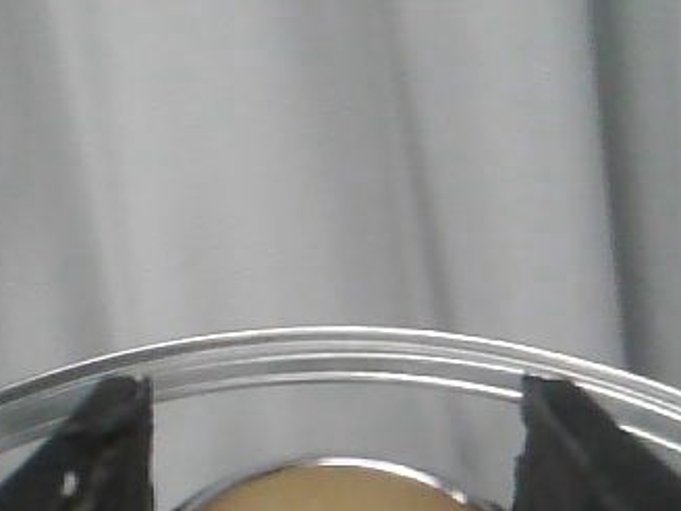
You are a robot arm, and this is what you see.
> Please verify whether the lens is less than 27 centimetres from the point at (x=584, y=202).
[1] No [2] Yes
1
> Work out whether the point at (x=262, y=32) or the point at (x=146, y=366) is the more distant one.
[1] the point at (x=262, y=32) [2] the point at (x=146, y=366)
1
> Given 100 centimetres, is the point at (x=125, y=185) nearer the camera than that?
[1] Yes [2] No
1
> Please compute the straight-line distance between the point at (x=262, y=32) and the point at (x=584, y=202).
[1] 21.4 centimetres [2] 12.0 centimetres
1
> What's the spatial distance between the point at (x=160, y=279) and the point at (x=503, y=7)?
[1] 101.1 centimetres [2] 49.1 centimetres [3] 208.2 centimetres [4] 23.9 centimetres
4
> Estimate how far from the lens the point at (x=503, y=7) is.
[1] 55.7 centimetres [2] 117.2 centimetres
1
> depth of the point at (x=160, y=279)
[1] 98.5 centimetres [2] 176.0 centimetres [3] 55.1 centimetres [4] 30.8 centimetres
3
> Work out how far the point at (x=596, y=179) is from the camera's viewpoint.
[1] 19.7 centimetres [2] 11.3 centimetres [3] 34.4 centimetres [4] 59.8 centimetres
4
